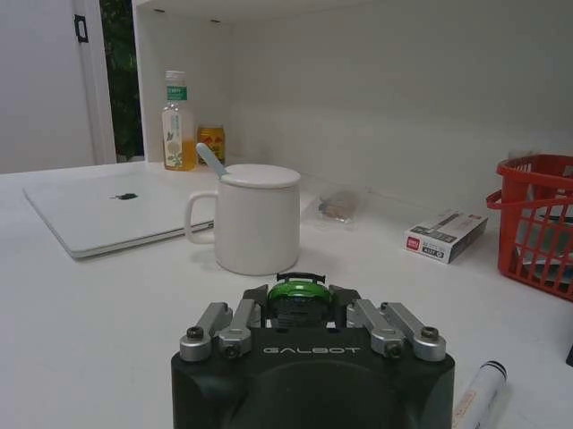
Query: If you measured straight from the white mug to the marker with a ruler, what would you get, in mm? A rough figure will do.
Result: 213 mm
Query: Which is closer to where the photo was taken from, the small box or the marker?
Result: the marker
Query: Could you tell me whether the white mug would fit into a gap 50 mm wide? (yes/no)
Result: no
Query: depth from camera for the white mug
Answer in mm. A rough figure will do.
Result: 332 mm
